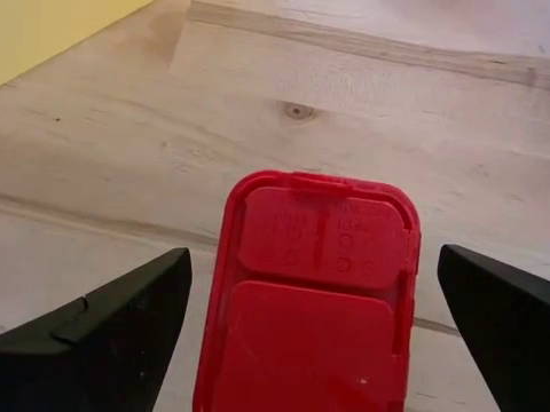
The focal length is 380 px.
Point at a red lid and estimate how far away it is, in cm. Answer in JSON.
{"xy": [309, 315], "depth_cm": 8.6}
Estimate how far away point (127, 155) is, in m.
0.178
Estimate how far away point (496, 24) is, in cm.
18.4
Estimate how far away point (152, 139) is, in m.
0.179
